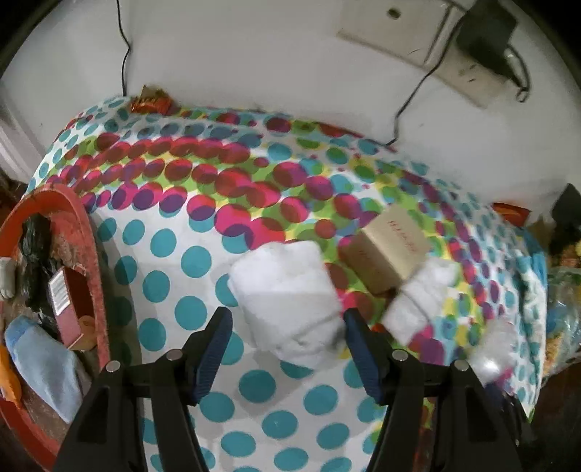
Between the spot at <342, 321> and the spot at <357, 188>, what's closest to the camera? The spot at <342, 321>
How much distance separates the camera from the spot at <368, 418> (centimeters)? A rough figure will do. 13 centimeters
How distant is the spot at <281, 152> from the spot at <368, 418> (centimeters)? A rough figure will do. 25 centimeters
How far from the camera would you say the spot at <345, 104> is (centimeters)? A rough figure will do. 20 centimeters
